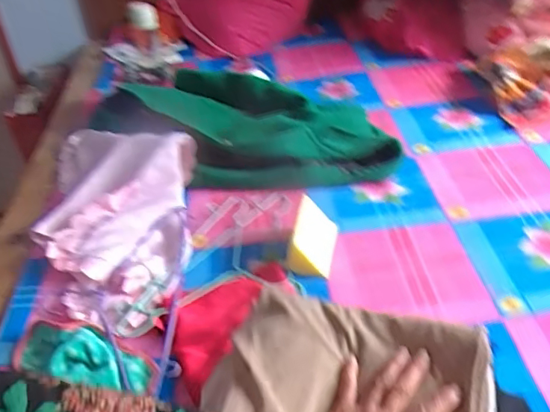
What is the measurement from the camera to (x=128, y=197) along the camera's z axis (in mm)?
1075

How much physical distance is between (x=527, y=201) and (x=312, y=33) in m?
0.961

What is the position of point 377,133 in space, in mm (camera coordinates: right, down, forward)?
(218, -154, 1159)

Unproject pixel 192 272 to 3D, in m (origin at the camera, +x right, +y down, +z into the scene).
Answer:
(-0.149, 0.120, 0.988)

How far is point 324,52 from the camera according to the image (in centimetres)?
184.3

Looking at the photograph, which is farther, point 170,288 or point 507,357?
point 170,288

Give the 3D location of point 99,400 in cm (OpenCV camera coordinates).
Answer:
(-12.0, 13.3, 37.4)

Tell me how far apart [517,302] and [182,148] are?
71.3 cm

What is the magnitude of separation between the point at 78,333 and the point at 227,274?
25.4 centimetres

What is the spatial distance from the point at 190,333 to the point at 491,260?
1.672 feet

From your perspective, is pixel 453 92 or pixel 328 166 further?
pixel 453 92

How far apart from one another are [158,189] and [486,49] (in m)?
1.006

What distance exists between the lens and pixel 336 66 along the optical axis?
1.877 metres

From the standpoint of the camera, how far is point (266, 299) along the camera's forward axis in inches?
24.77

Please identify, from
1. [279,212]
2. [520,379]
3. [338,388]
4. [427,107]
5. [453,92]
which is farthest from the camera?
[453,92]

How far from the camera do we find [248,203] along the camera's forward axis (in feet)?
3.680

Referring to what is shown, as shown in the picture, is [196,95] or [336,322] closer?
[336,322]

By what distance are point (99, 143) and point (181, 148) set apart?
25.5cm

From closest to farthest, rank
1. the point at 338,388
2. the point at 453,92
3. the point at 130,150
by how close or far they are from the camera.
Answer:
the point at 338,388 → the point at 130,150 → the point at 453,92

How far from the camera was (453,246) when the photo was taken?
0.953 meters

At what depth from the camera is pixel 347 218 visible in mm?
1053

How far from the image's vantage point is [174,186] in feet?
3.642

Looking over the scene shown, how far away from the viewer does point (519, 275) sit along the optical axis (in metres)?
0.890
